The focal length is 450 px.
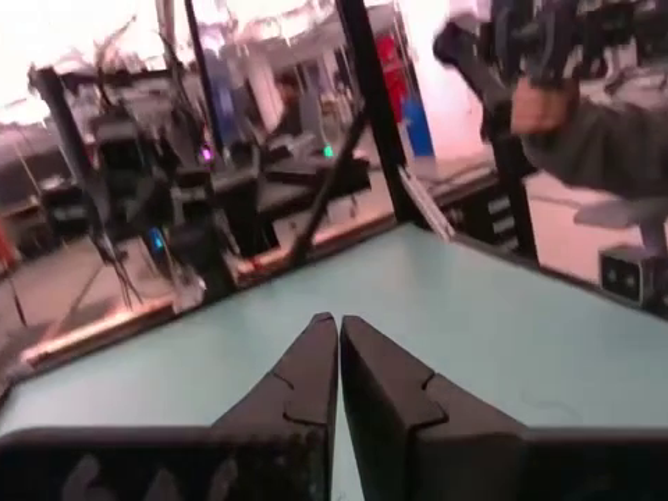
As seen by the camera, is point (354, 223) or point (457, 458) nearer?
point (457, 458)

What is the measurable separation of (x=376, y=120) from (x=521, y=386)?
517 mm

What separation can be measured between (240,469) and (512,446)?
0.074 feet

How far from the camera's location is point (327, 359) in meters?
0.080

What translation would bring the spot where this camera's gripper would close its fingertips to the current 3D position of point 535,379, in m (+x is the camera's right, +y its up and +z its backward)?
(0.150, -0.077, -0.241)

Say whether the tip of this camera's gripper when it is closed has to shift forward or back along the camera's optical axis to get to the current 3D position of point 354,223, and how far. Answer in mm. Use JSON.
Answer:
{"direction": "forward", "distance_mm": 642}

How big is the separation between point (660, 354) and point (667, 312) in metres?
0.059

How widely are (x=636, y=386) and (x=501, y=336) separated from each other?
0.105m

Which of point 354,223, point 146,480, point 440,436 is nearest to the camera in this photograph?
point 146,480

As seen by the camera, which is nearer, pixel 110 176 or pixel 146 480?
pixel 146 480

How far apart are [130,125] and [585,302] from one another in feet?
1.612

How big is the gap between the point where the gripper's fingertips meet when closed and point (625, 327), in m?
0.360

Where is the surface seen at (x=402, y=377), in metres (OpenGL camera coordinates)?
(0.011, -0.020, -0.073)

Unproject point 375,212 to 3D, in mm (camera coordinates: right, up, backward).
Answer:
(66, 64, -762)

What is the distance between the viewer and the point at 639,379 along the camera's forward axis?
328 mm

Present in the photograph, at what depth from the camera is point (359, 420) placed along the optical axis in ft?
0.278

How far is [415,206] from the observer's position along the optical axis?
74.6 cm

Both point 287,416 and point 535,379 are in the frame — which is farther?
point 535,379

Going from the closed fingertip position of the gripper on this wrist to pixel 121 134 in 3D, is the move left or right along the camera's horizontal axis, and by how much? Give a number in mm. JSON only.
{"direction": "left", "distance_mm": 232}

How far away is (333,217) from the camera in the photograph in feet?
2.515

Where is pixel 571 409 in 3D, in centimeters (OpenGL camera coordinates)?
(16.1, -10.9, -31.8)

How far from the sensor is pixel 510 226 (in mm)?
869

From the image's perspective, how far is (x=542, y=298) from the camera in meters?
0.443

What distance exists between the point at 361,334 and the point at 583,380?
31.1cm

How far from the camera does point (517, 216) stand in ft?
2.836

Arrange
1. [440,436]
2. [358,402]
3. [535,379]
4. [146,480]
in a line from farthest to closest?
1. [535,379]
2. [358,402]
3. [440,436]
4. [146,480]

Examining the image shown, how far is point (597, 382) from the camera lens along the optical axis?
33.4cm
